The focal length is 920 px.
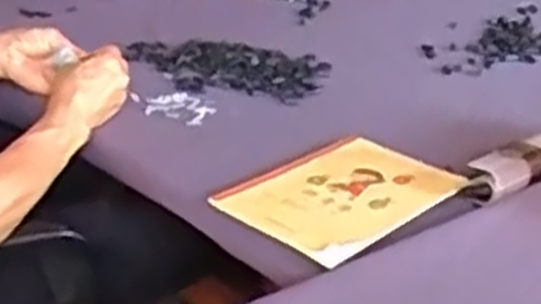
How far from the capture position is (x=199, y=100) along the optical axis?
1.090m

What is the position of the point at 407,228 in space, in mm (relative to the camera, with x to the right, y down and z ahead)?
(120, 67, 802)

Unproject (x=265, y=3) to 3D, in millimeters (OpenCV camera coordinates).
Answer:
(-6, -234, 1465)

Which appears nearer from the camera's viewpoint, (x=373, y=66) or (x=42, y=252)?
(x=42, y=252)

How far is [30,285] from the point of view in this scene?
36.30 inches

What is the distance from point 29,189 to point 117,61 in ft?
0.697

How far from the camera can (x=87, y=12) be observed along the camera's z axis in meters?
1.424

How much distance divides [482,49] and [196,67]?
42.8 cm

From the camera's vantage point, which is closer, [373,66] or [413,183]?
[413,183]

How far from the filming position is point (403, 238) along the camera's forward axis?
2.541ft

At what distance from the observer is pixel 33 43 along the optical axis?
108.6cm

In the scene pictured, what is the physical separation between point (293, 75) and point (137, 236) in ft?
1.068

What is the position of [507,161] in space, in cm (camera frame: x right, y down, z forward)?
(23.2, 0.9, 88.3)

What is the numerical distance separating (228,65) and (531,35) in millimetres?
512

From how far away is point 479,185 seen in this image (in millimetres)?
862

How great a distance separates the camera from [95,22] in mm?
1413

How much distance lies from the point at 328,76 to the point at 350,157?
10.21 inches

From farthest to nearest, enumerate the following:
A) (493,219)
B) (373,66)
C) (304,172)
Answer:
1. (373,66)
2. (304,172)
3. (493,219)

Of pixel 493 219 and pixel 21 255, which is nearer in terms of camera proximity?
pixel 493 219

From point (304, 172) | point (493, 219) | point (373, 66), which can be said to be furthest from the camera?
point (373, 66)

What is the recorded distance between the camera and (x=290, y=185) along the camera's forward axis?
880 millimetres

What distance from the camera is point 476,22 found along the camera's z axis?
142.4 cm

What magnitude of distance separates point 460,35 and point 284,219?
0.653 metres
